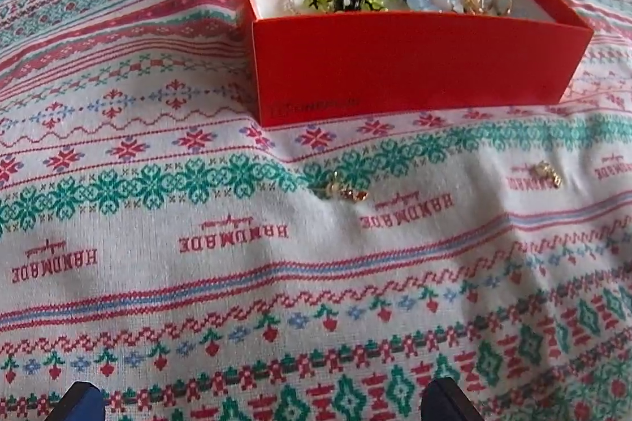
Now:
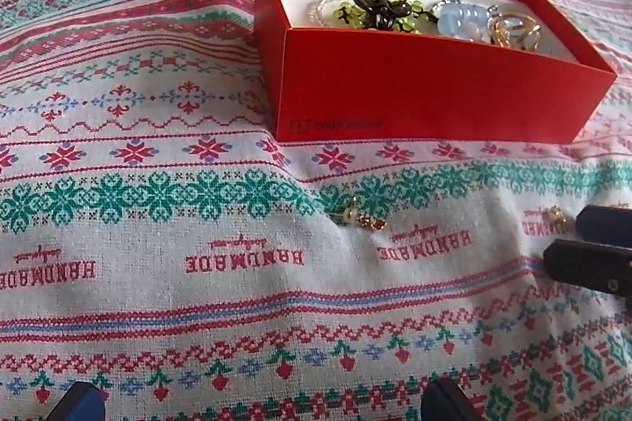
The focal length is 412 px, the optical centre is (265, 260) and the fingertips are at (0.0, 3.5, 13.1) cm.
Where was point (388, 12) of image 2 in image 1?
out of view
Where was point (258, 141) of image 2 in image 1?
[241, 128]
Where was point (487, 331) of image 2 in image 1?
[472, 289]
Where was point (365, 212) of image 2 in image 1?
[347, 184]
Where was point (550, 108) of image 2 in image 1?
[531, 69]
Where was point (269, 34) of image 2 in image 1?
[244, 28]
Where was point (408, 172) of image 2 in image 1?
[387, 144]
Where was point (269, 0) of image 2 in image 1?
out of view
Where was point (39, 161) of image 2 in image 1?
[42, 165]
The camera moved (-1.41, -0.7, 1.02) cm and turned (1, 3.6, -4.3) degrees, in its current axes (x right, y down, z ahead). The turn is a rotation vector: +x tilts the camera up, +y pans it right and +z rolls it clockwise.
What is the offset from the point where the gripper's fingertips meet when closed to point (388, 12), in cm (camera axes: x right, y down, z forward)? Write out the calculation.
Same point in image 1: out of view, so can't triangulate
Estimated depth ≈ 14.6 cm
Right of the camera ≈ 5.2 cm
Down from the camera ≈ -10.5 cm
From the fingertips = (right, down, depth) − fingertips = (5.2, -10.5, 14.6) − (0.0, 3.5, 13.1) = (5.2, -14.0, 1.5) cm
Between the fingers? no
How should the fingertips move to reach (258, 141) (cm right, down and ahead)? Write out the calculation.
Same point in image 1: (241, 128)
Lens distortion: small
Corrected for the turn = (241, 128) rotated by (-1, -3.6, 4.3) degrees = (225, 133)
Disparity in x = 225 − 258 = -33 px
Pixels from centre = 225 − 265 = -40 px
Depth = (focal length × move right − pixels from centre × move ahead) ÷ disparity = (412 × (-1.41) − (-40) × 1.02) ÷ (-33) = (-580.92 − (-40.8)) ÷ (-33) = -540.12 ÷ (-33) = 16.4 cm
Right of the camera ≈ -0.3 cm
Down from the camera ≈ -4.9 cm
From the fingertips = (right, down, depth) − fingertips = (-0.3, -4.9, 16.4) − (0.0, 3.5, 13.1) = (-0.3, -8.4, 3.3) cm
Between the fingers? no
